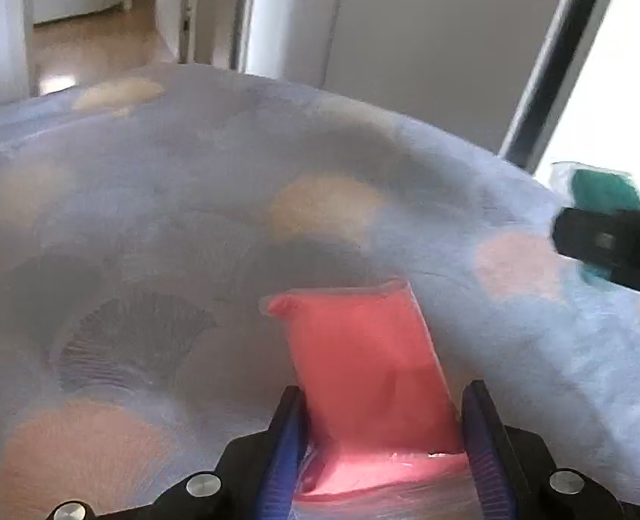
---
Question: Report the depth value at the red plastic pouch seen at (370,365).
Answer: 11.8 centimetres

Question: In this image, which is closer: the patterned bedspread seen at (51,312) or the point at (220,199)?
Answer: The patterned bedspread seen at (51,312)

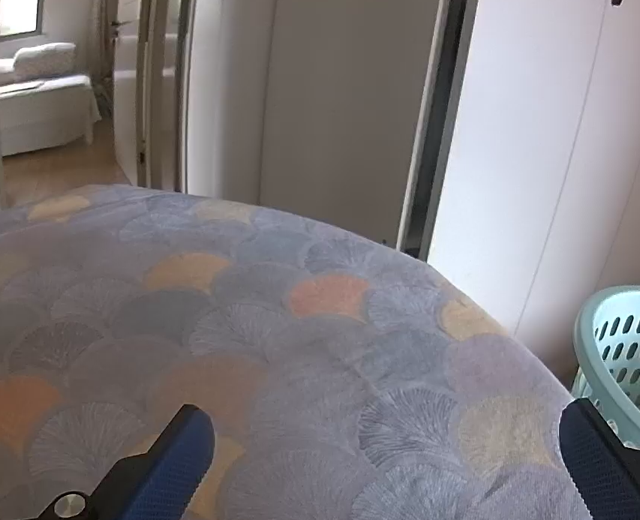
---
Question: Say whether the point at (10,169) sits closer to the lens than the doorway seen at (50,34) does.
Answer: Yes

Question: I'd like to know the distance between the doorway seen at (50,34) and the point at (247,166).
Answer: 428.6 centimetres

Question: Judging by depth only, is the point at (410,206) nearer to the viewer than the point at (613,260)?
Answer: Yes

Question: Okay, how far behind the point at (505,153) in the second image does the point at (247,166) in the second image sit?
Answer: 46.1 centimetres

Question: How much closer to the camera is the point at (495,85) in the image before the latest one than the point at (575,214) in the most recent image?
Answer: 32.5 centimetres

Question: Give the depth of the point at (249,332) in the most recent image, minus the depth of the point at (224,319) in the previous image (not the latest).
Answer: 8.8 centimetres

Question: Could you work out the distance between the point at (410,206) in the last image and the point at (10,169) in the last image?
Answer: 332.0 centimetres

